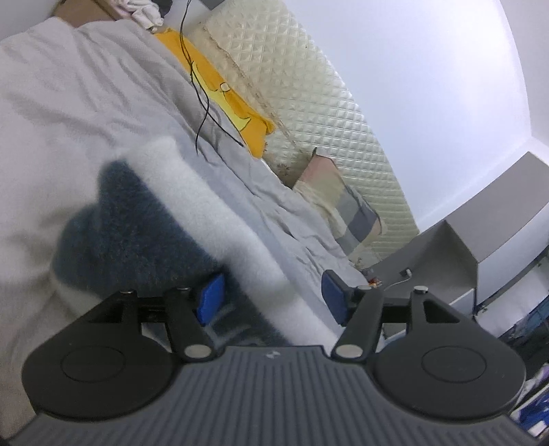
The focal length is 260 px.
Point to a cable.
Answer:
(202, 102)

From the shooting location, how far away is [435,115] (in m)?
1.18

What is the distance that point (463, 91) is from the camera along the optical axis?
3.521 ft

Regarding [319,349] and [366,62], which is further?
[366,62]

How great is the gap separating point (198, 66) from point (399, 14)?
1.02 meters

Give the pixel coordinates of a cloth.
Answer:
(219, 92)

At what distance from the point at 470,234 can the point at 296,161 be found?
4.108 feet

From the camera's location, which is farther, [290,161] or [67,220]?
[290,161]

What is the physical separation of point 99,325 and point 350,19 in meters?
1.34

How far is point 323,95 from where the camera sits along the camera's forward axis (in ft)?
3.54

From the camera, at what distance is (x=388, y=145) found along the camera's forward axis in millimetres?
1257

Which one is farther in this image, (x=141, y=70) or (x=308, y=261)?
(x=308, y=261)

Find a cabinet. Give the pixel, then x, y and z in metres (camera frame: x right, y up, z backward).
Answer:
(446, 260), at (1.327, -0.348, -1.623)

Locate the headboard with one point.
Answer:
(329,113)

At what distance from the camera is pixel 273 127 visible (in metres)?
1.10

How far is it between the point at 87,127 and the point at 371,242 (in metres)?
1.47

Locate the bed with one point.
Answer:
(51, 113)

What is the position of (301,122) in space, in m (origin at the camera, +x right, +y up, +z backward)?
(0.129, 0.431, -1.137)

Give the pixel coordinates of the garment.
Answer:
[144, 226]

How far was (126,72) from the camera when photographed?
0.44 m

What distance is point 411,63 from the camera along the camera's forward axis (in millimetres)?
1016

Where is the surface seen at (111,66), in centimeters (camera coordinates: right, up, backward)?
(-34.4, 31.7, -39.3)

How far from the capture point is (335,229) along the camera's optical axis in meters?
1.24
